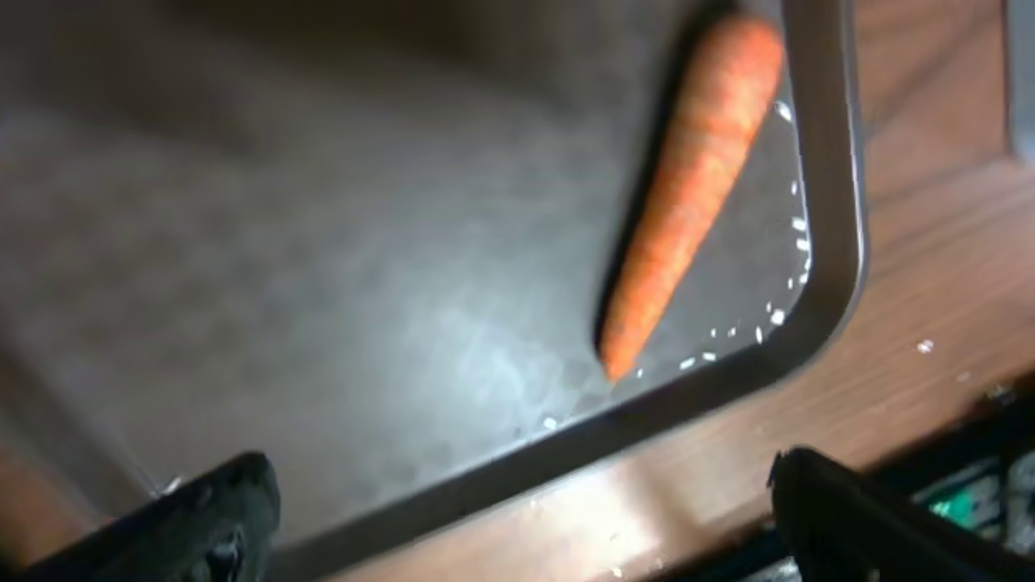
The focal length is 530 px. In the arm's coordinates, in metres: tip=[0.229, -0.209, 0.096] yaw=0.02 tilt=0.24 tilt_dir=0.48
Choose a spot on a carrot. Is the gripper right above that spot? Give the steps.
Carrot: at (731, 80)
Where the gripper would land: (458, 291)
Error right in the picture ≈ 0.080 m
Error up in the picture ≈ 0.070 m
Picture right, in the arm's axes = (cos(yaw), sin(yaw)) = (cos(0.02), sin(0.02)) = (1.000, 0.020)
Picture up, in the arm's axes = (-sin(yaw), cos(yaw)) = (-0.020, 1.000)
Move = error right × picture right + error up × picture up = 0.080 × (1.000, 0.020) + 0.070 × (-0.020, 1.000) = (0.079, 0.072) m
Target = tip + move = (0.229, -0.209) + (0.079, 0.072) = (0.308, -0.137) m
Length of the move = √(0.079² + 0.072²) = 0.107 m
Lined up (within 0.02 m)? 0.107 ≥ 0.02, so no
